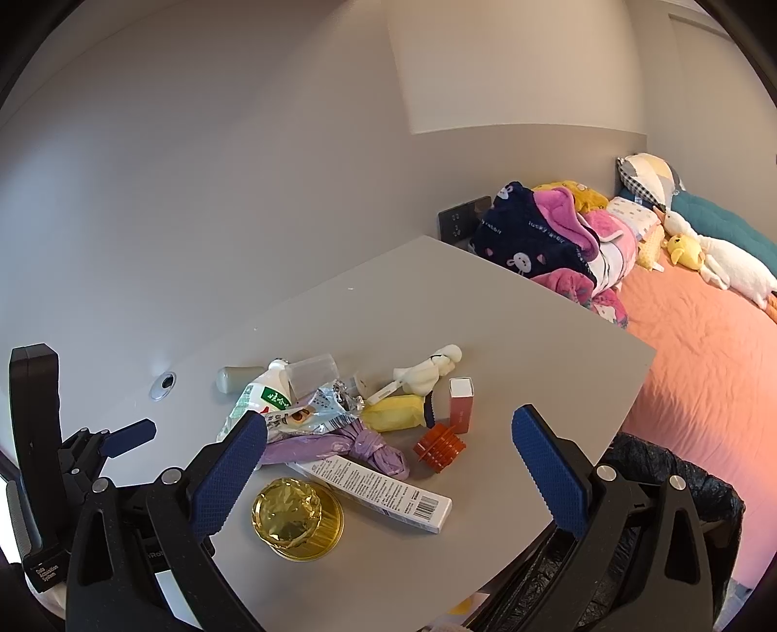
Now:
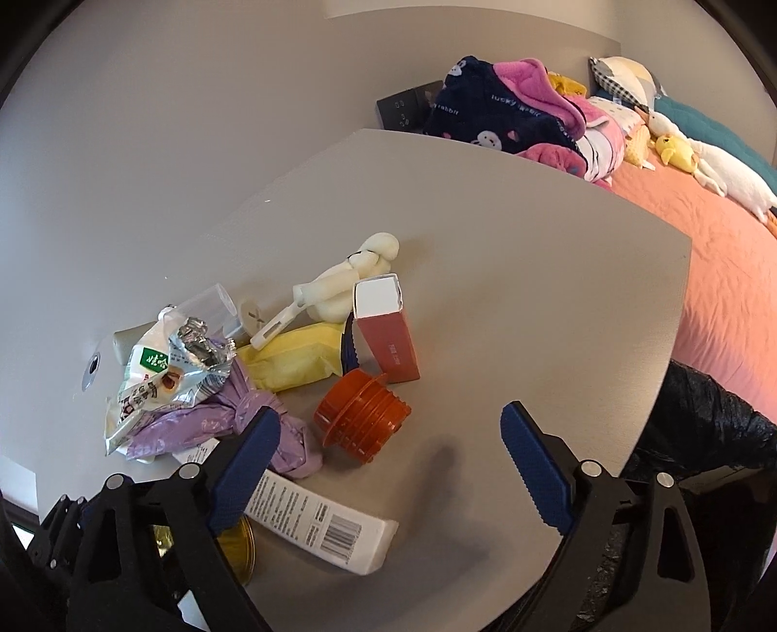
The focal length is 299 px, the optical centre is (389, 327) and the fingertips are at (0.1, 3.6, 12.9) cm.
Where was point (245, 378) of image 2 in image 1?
[361, 421]
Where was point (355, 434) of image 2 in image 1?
[437, 456]
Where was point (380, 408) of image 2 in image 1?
[451, 444]
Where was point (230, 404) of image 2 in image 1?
[350, 435]
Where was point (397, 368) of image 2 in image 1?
[459, 425]
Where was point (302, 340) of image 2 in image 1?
[402, 403]
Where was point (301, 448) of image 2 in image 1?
[400, 463]
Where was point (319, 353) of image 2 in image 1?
[413, 412]
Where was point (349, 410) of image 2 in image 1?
[436, 443]
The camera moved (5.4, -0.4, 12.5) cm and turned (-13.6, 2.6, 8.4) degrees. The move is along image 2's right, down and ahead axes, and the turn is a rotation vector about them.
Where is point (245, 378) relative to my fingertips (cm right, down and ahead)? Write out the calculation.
In image 1: (361, 421)
Lens distortion: too large to triangulate
Depth by eye ≈ 16.1 cm
Right of the camera ≈ -8.5 cm
Down from the camera ≈ 3.1 cm
From the fingertips = (right, down, depth) − fingertips = (-8.5, 3.1, 16.1) − (0.1, 3.6, 12.9) = (-8.6, -0.5, 3.2) cm
Between the fingers? no
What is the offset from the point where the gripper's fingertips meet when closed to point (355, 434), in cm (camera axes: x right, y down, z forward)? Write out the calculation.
In image 1: (437, 456)
Lens distortion: too large to triangulate
Depth by eye ≈ 12.0 cm
Right of the camera ≈ -1.5 cm
Down from the camera ≈ 4.5 cm
From the fingertips = (right, down, depth) − fingertips = (-1.5, 4.5, 12.0) − (0.1, 3.6, 12.9) = (-1.6, 0.9, -0.9) cm
Between the fingers? yes
